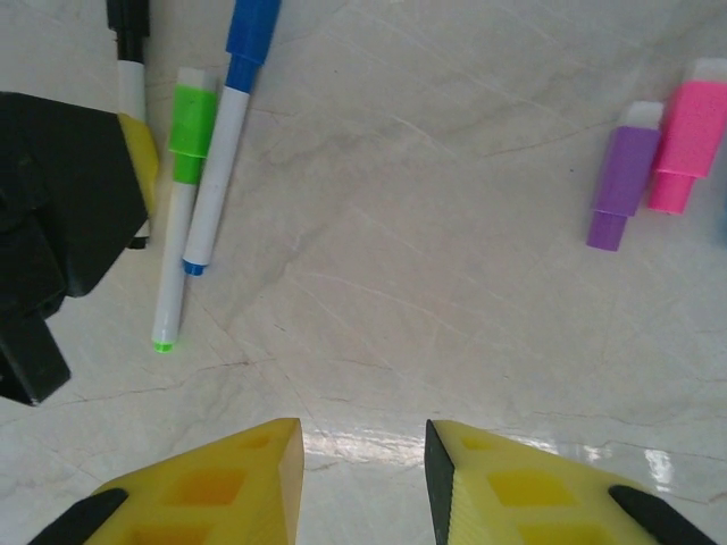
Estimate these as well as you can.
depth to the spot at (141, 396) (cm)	21
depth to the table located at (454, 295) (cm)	16
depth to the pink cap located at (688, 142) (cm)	12
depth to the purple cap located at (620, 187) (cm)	13
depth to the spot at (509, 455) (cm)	7
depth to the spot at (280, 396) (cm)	18
